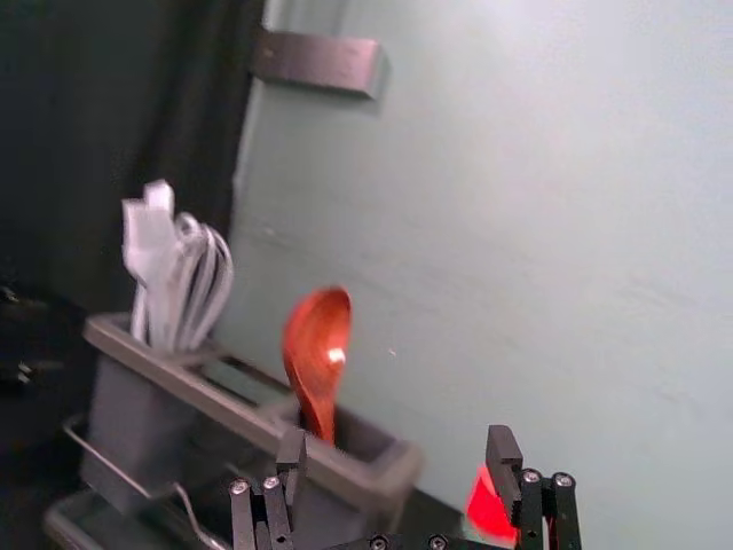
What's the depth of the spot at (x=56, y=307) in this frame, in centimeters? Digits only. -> 71.3
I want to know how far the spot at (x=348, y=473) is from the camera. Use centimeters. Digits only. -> 21.6
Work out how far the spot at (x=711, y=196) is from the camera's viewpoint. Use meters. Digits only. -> 0.625
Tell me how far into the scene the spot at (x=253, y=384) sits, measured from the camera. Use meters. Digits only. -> 0.299
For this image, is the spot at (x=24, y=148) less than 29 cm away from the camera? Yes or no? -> no
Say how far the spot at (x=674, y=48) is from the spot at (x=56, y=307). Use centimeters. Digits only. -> 100.8
